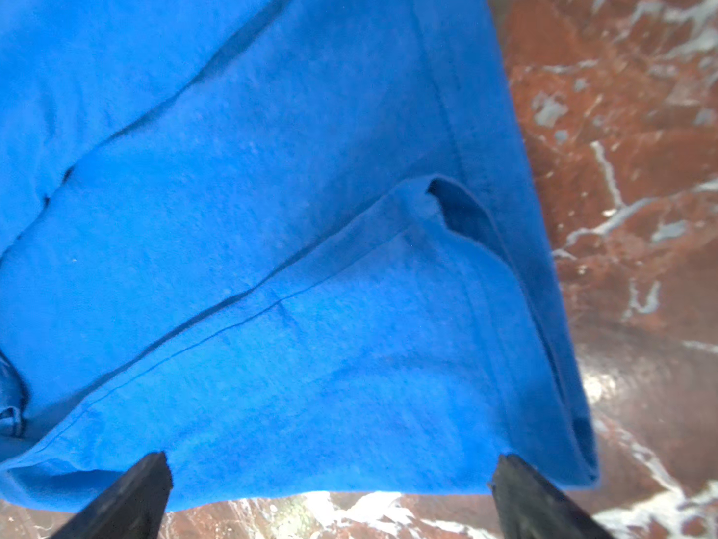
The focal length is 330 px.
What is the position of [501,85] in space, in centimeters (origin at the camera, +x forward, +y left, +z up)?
(10.8, -4.3, 5.2)

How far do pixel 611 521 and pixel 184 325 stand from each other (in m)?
0.195

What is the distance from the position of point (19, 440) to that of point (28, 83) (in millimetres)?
241

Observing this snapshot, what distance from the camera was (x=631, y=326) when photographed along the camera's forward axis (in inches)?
4.50

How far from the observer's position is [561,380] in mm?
117

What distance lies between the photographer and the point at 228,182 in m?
0.141

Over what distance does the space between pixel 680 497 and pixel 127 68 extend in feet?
0.856

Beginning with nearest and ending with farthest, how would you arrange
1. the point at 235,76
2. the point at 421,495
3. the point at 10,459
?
the point at 235,76 < the point at 421,495 < the point at 10,459

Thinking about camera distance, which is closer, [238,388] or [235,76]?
[235,76]

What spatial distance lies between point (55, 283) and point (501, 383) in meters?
0.249

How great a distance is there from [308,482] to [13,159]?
226mm

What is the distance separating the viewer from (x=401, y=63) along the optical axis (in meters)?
0.114

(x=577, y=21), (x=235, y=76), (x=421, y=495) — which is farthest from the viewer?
(x=421, y=495)

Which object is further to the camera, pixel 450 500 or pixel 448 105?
pixel 450 500

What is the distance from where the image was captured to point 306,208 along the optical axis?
0.440 ft

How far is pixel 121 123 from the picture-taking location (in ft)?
0.476

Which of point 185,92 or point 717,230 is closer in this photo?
point 717,230

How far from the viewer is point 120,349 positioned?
0.182 metres

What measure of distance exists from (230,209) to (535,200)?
11.7 centimetres

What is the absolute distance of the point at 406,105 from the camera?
11.7 cm

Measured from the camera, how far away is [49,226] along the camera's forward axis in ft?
0.583

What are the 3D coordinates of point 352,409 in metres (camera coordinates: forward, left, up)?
(0.142, 0.003, -0.056)

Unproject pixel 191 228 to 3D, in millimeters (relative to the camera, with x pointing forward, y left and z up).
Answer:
(151, 80, 18)
